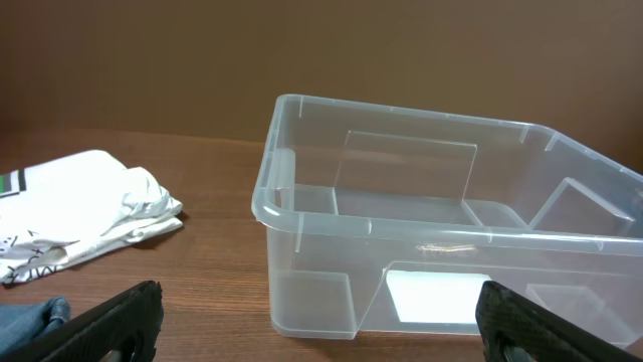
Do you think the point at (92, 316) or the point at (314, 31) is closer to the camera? The point at (92, 316).
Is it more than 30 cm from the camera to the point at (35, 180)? Yes.
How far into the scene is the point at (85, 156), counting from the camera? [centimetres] 42 cm.
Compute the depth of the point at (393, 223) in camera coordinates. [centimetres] 20 cm.
